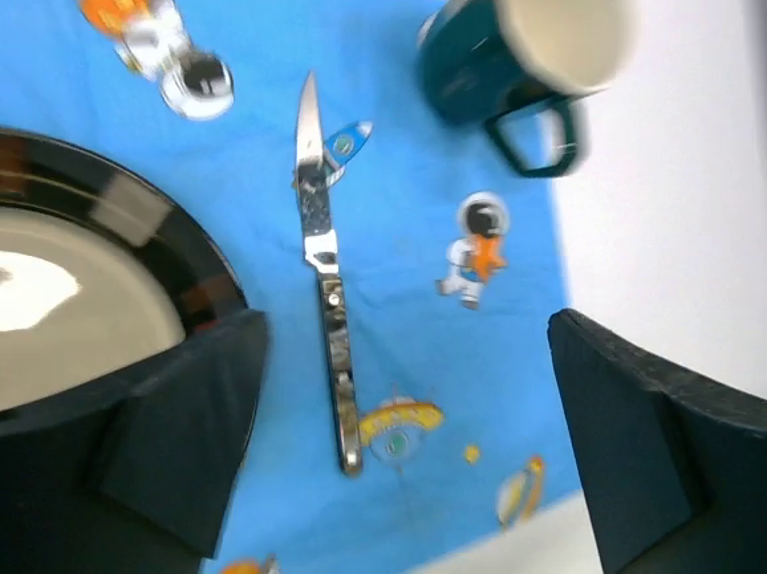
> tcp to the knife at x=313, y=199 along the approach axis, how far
14.1cm
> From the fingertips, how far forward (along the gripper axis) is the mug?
16.7cm
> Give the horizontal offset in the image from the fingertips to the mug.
Right: 6.0cm
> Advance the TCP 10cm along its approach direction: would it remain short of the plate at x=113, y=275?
Nope
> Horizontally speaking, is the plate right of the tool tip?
Nope
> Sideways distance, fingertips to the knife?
Left: 6.1cm
